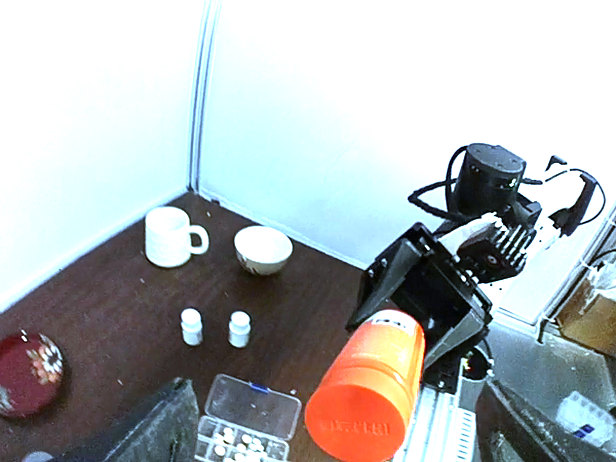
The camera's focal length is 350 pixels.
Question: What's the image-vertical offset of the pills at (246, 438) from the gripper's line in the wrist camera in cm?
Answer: down 34.9

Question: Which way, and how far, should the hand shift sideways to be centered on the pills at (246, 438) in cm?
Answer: left 12.5

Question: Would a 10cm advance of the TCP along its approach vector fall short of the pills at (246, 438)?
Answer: yes

